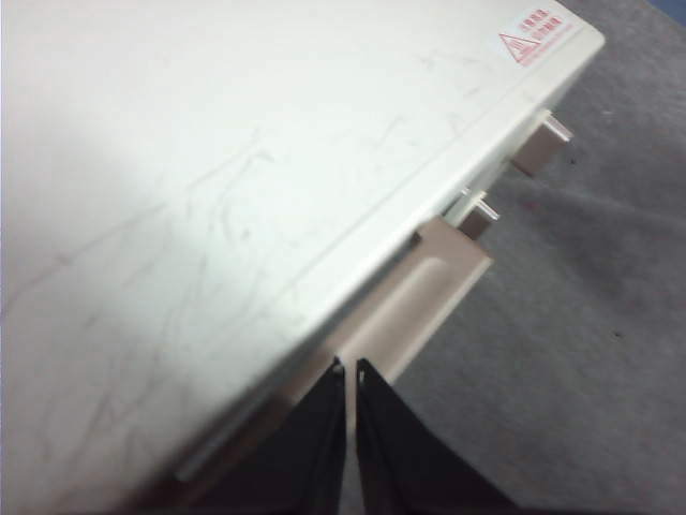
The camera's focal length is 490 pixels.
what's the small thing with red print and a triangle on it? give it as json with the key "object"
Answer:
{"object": "warning sticker"}
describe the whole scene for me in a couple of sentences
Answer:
a big white panel with rounded edges and some scuff marks fills the upper left, with a red and white warning label near its far corner. below its edge there's a long beige piece and a couple of small blocky parts, over a dark grey surface. black gripper tips poke in at the bottom.
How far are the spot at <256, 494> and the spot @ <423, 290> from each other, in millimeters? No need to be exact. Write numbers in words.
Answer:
One hundred two millimetres
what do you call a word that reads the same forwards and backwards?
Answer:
it's called a palindrome.
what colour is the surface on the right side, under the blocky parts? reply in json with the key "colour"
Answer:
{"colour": "dark grey"}
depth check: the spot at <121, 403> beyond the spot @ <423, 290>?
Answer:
Nope
